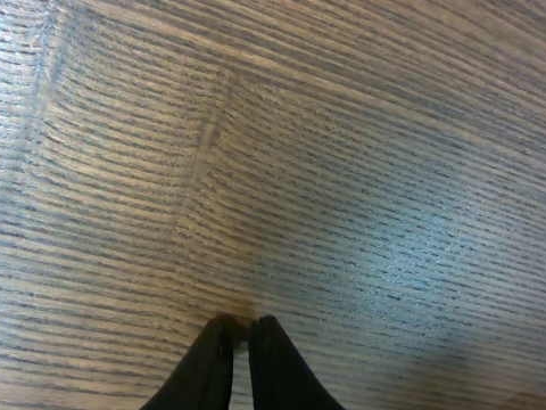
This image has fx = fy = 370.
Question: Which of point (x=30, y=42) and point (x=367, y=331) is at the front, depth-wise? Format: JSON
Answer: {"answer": "point (x=30, y=42)"}

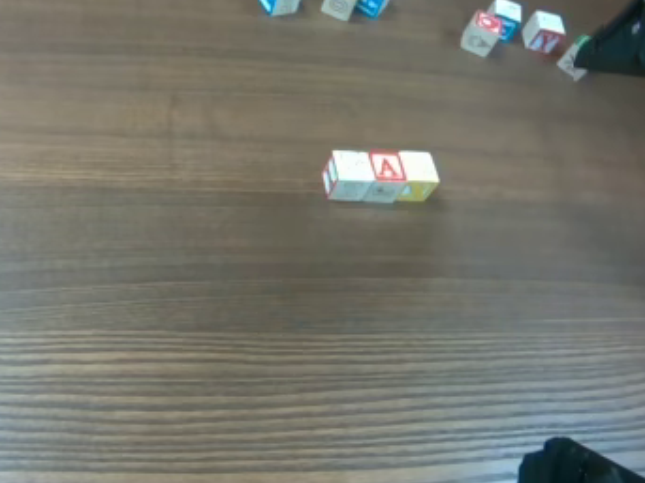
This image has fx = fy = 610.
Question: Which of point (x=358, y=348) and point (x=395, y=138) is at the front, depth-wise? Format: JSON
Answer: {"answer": "point (x=358, y=348)"}

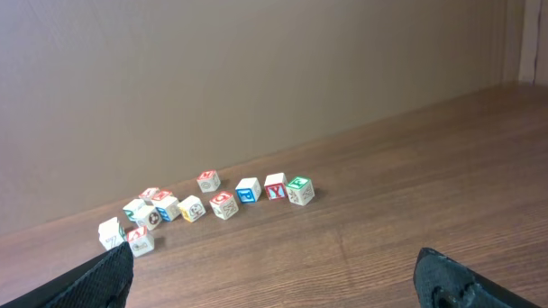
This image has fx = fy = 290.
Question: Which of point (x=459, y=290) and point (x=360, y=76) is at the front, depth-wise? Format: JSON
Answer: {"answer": "point (x=459, y=290)"}

